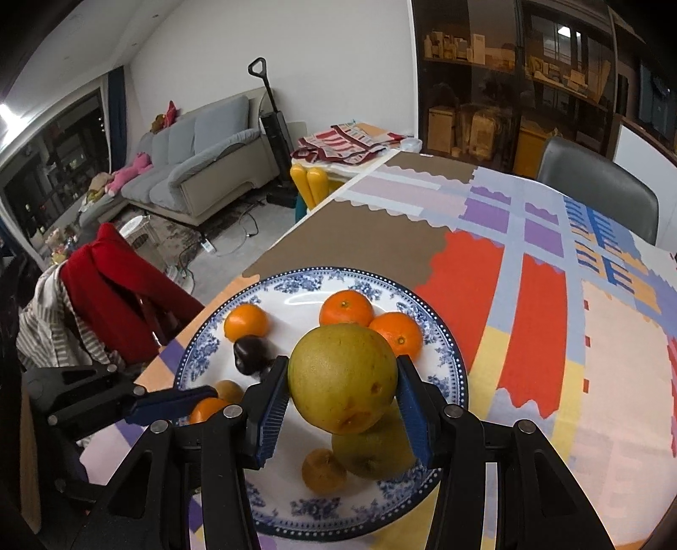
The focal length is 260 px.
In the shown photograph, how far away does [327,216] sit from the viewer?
32.8 cm

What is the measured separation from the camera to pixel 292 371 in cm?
10.0

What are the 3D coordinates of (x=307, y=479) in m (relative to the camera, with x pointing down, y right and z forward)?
(0.106, -0.020, 0.119)

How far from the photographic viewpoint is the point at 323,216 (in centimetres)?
32.9

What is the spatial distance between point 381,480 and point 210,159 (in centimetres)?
176.6

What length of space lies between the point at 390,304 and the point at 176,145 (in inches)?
117.70

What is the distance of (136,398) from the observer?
0.10 m

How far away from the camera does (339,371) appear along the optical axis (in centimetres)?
9.1

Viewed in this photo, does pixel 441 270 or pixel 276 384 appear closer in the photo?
pixel 276 384

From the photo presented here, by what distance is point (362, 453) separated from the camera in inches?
4.36

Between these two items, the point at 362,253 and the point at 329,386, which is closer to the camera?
the point at 329,386

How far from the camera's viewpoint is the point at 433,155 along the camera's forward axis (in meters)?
1.06

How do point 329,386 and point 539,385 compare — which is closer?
point 329,386

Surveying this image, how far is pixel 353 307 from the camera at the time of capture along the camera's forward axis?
18.2cm

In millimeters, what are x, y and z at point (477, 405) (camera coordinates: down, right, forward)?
(81, 95, 155)

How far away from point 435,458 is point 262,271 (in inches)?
9.54

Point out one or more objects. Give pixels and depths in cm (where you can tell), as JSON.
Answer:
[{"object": "blue-and-white plate", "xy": [444, 364], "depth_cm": 16.9}, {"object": "red garment", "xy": [110, 295]}, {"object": "large green-yellow pear", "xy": [343, 376], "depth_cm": 9.0}, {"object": "vacuum", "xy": [275, 139], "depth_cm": 153.0}, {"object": "colourful patchwork cloth", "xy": [528, 295], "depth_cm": 21.1}]

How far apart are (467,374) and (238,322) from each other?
178 mm
